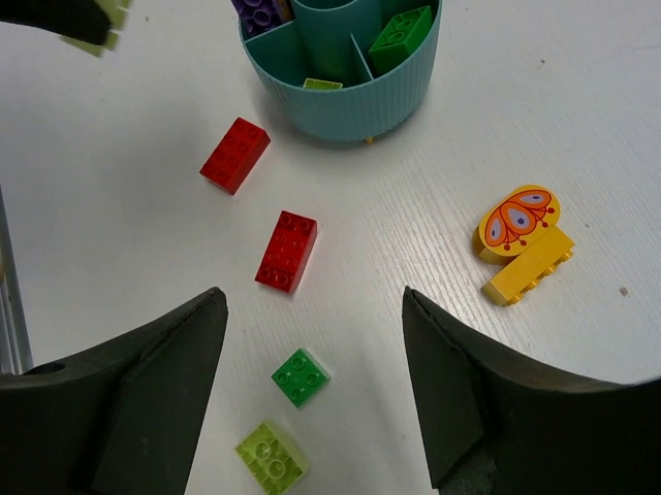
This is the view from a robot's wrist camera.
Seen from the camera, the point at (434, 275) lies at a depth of 33 centimeters.
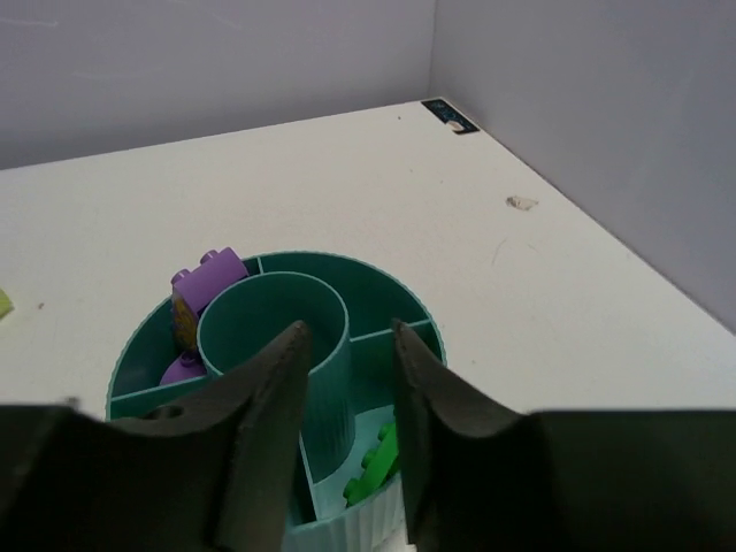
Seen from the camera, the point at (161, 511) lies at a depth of 5 centimeters.
